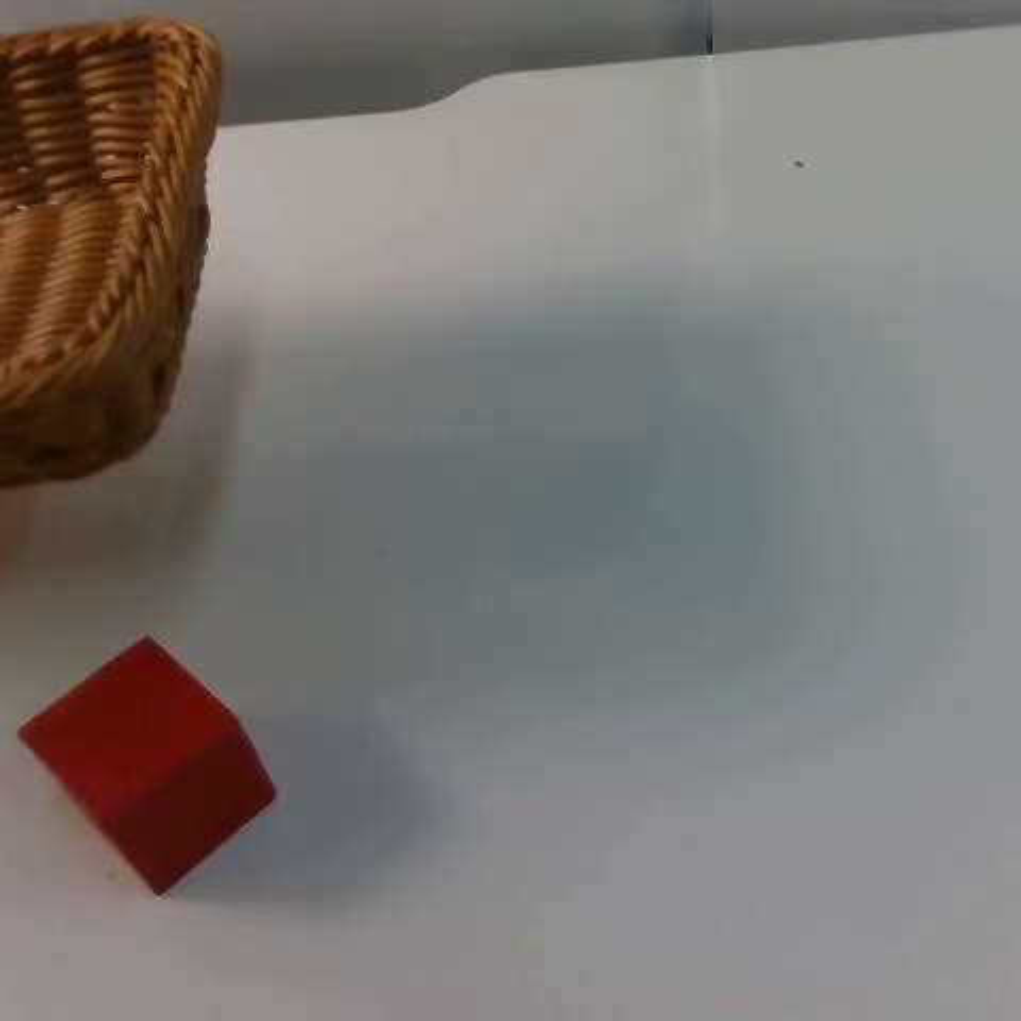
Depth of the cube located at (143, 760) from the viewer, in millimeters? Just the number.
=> 392
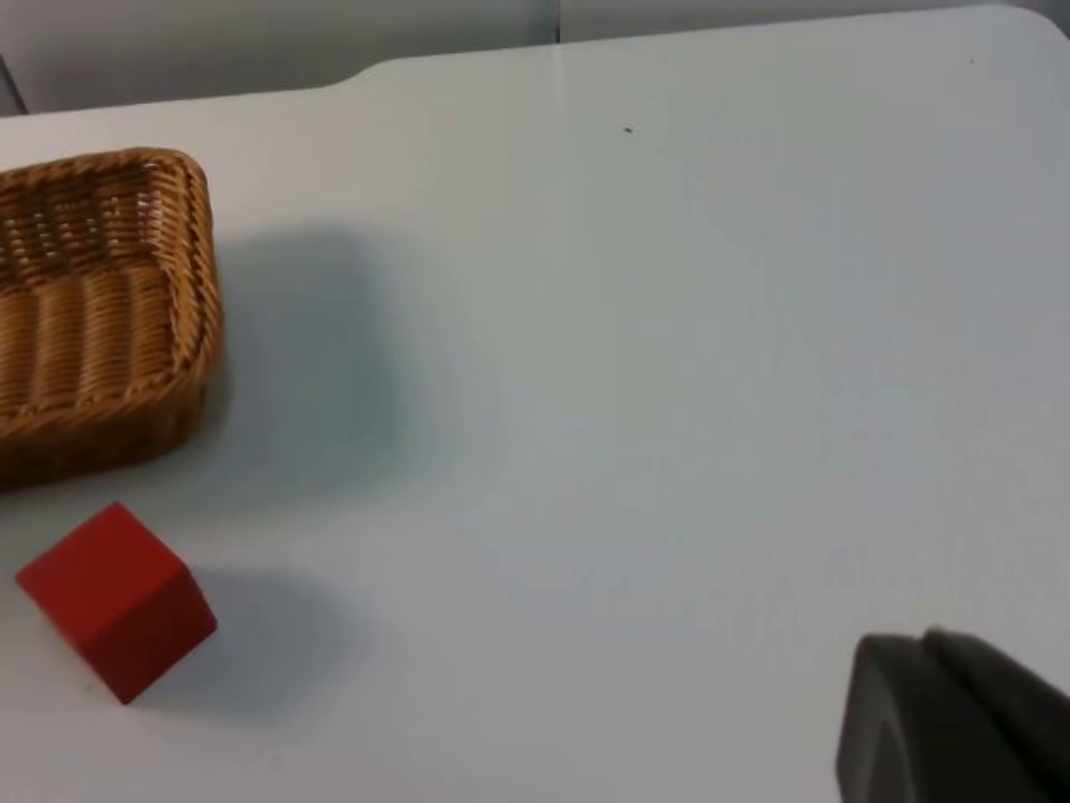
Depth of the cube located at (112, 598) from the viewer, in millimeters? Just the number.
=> 393
